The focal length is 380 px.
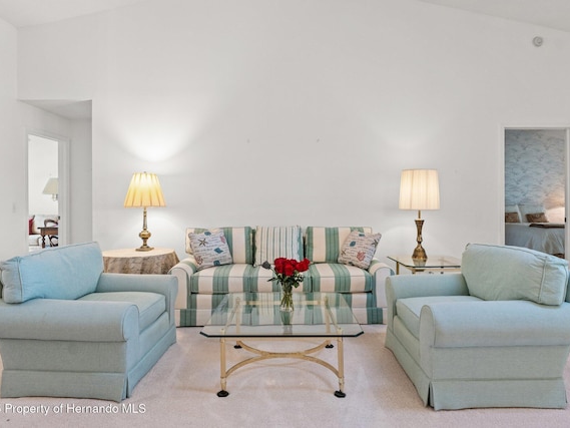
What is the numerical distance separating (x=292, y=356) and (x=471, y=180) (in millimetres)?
3190

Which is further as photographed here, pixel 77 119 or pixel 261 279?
pixel 77 119

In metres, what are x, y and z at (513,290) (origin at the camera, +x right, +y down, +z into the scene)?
(1.32, 0.44, 2.19)

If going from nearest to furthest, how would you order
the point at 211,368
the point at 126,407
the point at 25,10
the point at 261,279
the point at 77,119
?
the point at 126,407, the point at 211,368, the point at 261,279, the point at 25,10, the point at 77,119

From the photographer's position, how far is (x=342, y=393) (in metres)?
2.09

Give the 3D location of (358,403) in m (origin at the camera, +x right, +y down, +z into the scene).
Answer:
(0.39, 1.01, 2.02)

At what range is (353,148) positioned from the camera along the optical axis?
14.1 ft

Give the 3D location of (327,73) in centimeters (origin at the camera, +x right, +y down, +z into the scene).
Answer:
(48, -158, 427)

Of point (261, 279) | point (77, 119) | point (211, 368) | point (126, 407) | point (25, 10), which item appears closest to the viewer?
point (126, 407)

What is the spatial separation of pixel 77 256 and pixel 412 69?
384 centimetres

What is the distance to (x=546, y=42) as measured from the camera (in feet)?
14.0

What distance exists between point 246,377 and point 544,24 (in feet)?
15.8

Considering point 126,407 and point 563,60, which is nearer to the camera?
point 126,407

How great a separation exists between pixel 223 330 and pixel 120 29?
3.78 metres

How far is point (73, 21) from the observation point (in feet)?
13.9

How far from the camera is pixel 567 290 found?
2.07 m

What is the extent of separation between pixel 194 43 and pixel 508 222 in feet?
19.6

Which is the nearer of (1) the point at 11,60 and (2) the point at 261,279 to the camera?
(2) the point at 261,279

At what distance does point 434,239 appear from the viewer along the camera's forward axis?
14.2 ft

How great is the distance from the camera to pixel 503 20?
4.27 metres

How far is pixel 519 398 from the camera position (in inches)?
78.0

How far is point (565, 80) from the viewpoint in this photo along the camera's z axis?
4.29 m

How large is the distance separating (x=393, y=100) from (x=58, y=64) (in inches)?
150
